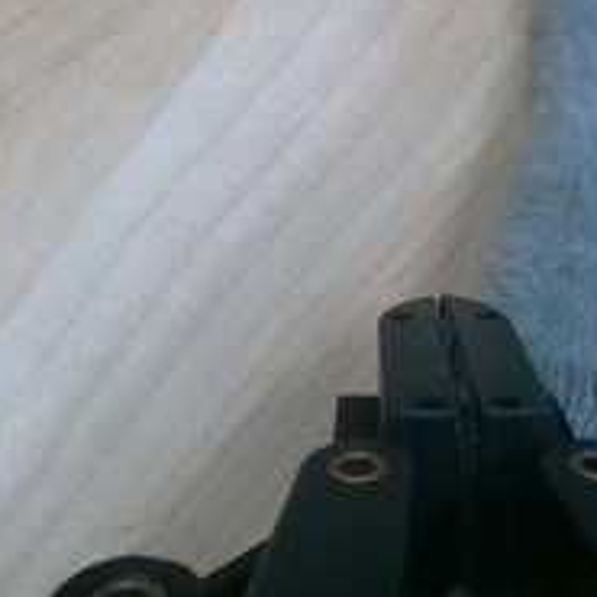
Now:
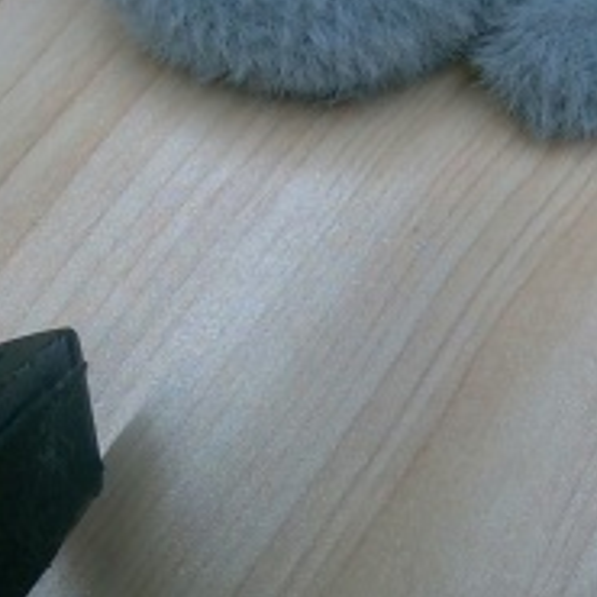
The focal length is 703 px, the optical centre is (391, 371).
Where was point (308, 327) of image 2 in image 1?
hidden
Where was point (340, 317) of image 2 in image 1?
hidden
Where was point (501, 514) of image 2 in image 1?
out of view
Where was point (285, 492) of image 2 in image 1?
hidden
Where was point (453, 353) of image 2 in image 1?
hidden
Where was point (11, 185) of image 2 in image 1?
[226, 231]
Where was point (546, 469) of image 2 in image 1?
out of view
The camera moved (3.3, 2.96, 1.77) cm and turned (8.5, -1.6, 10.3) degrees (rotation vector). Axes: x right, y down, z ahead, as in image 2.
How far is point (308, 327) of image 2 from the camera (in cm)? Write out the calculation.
Match in image 1: hidden, so can't triangulate
Depth by eye ≈ 10.5 cm
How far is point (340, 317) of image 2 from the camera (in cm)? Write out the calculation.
Match in image 1: hidden, so can't triangulate
Depth by eye ≈ 10.5 cm
